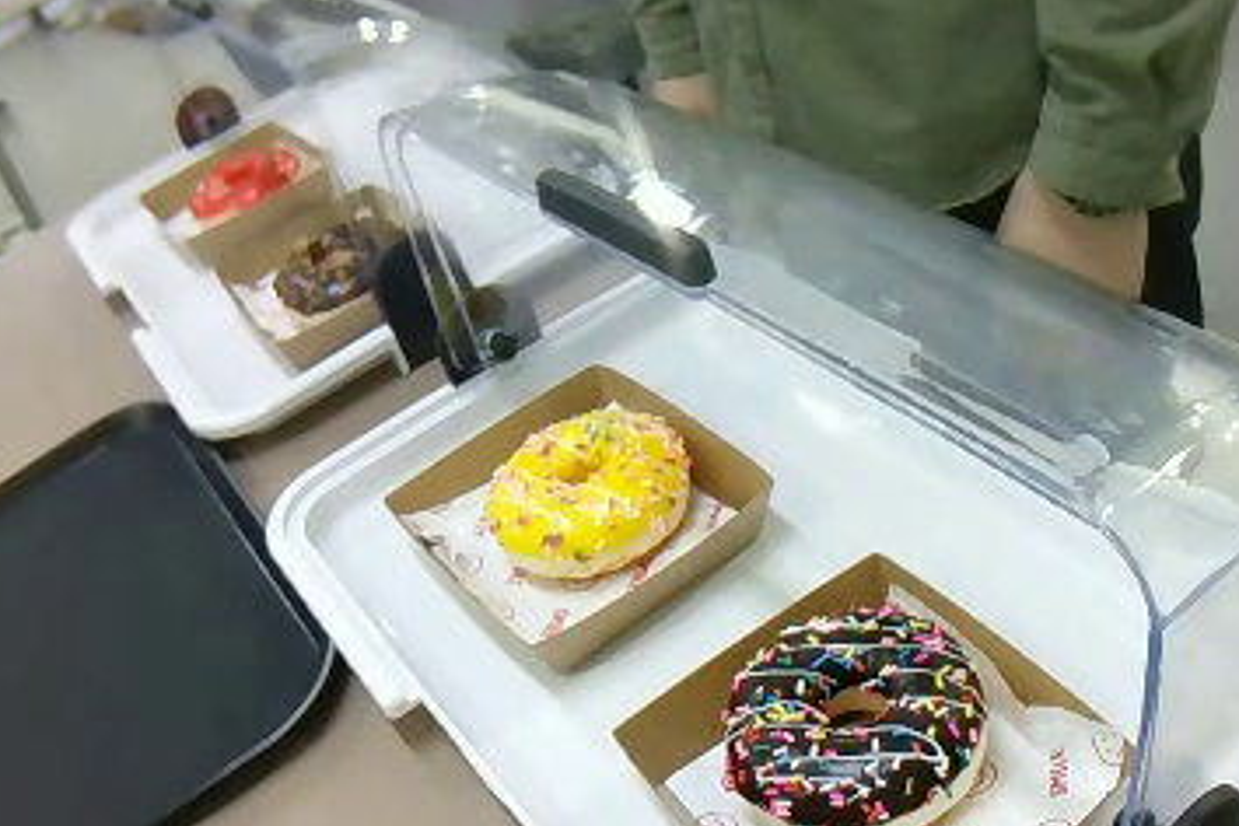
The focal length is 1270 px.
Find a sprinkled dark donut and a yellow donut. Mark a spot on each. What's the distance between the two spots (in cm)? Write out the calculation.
Sprinkled dark donut: pixel (876, 775), depth ≈ 42.4 cm
Yellow donut: pixel (596, 488), depth ≈ 56.3 cm
Gap across the image ≈ 14.7 cm
Depth gap = 56.3 - 42.4 = 13.9 cm
Straight-line distance = √(gap across the image² + depth gap²) = √(14.7² + 13.9²) = 20.2 cm
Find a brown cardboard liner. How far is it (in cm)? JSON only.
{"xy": [726, 477], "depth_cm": 56.6}
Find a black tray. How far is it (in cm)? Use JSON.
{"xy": [89, 652], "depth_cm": 61.1}
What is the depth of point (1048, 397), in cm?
32.7
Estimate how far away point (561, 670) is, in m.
0.528
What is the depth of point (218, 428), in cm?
69.1
